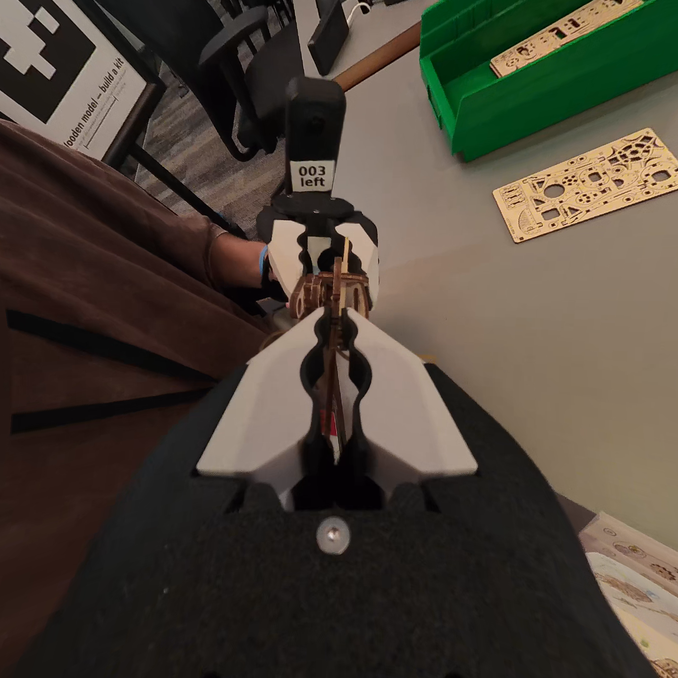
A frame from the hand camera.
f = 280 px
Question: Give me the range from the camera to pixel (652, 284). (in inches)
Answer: Looks like 11.2 in.

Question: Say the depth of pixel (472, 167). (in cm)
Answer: 41.3 cm, roughly.

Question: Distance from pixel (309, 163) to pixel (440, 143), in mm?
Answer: About 319 mm apart.

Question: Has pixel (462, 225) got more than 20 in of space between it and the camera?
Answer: nope

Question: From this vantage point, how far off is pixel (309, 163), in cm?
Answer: Its depth is about 24.7 cm.

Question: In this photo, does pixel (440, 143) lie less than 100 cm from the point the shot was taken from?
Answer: yep

